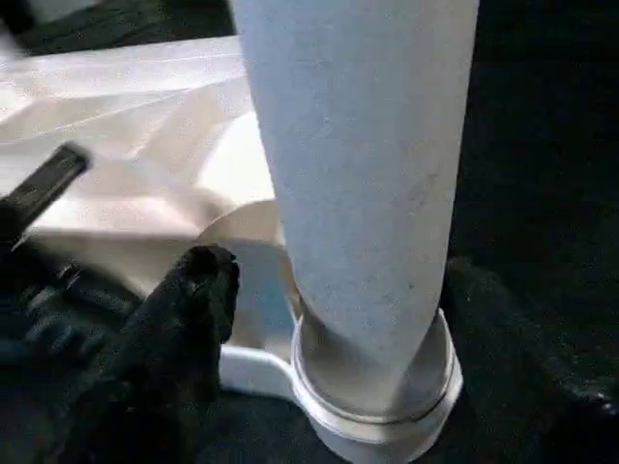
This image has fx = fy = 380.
more distant: point [556, 312] or point [473, 249]: Point [473, 249].
depth to point [440, 449]: 162 mm.
point [301, 427] → point [473, 249] length: 156 mm.
point [301, 427] range from camera: 179 mm.
